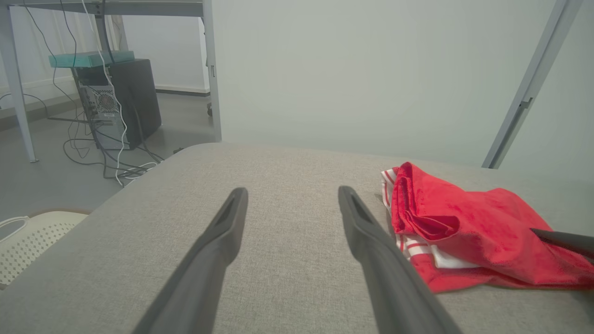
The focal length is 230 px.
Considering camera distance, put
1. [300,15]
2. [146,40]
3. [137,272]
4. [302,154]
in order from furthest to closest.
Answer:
[146,40] → [300,15] → [302,154] → [137,272]

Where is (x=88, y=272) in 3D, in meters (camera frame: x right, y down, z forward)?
(-0.208, 0.097, 0.216)

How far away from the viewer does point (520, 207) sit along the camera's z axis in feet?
0.96

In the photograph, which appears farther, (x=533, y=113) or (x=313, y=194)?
(x=533, y=113)

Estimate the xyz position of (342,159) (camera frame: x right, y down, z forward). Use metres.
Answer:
(0.093, -0.035, 0.475)

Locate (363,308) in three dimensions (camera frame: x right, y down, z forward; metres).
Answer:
(0.059, 0.120, 0.204)

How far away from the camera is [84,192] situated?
3.359 ft

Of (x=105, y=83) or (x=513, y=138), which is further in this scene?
(x=105, y=83)

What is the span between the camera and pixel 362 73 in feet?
2.27

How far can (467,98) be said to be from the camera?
696 millimetres

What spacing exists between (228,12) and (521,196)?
0.82 metres

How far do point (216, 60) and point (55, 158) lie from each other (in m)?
1.31

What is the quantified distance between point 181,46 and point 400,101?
2.68 m

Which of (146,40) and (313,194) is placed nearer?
(313,194)

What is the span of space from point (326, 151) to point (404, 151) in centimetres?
41.7

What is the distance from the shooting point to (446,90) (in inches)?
27.23

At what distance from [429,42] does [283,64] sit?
430mm

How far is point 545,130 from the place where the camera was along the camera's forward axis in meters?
0.71

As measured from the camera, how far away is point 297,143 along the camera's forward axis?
32.07 inches

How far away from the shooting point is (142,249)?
243 millimetres

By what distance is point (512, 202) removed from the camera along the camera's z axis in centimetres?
28.5

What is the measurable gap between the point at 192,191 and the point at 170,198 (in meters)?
0.03

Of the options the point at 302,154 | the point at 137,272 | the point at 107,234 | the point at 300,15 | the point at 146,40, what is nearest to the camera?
the point at 137,272
